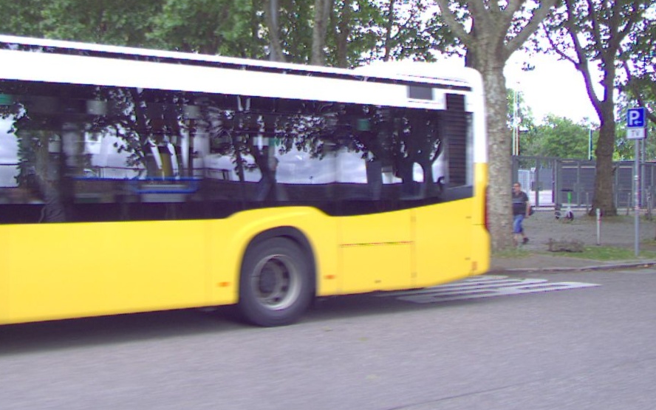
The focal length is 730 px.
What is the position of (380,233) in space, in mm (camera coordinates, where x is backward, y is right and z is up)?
(-8935, 599, -320)

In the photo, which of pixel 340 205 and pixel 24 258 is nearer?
pixel 24 258

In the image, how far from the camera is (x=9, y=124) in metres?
8.57

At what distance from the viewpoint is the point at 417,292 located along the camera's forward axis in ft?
34.1

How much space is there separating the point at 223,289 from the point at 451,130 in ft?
13.1

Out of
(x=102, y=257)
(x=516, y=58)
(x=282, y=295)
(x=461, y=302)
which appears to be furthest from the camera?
(x=516, y=58)

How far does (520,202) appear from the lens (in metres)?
19.7

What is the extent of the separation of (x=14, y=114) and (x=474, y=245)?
6.12 meters

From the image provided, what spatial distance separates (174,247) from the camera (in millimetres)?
7302

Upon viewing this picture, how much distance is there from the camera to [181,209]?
7.37 m

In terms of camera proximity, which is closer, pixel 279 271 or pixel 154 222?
pixel 154 222

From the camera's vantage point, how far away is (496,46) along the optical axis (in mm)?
16360

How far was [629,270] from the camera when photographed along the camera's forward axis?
13.8 m

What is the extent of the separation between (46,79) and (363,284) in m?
4.29

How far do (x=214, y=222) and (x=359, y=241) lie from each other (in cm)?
195

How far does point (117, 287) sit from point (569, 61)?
2679cm

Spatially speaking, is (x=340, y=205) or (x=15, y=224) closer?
(x=15, y=224)

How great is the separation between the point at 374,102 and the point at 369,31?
25.7 metres

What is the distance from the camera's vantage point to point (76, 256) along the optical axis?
6.66m

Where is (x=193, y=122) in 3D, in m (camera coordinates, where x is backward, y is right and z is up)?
(-10.07, -1.89, 1.12)

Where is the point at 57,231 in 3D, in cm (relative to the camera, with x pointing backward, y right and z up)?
(-656, -252, -25)

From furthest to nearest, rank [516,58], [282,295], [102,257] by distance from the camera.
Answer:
[516,58] > [282,295] > [102,257]

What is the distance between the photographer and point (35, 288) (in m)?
6.46
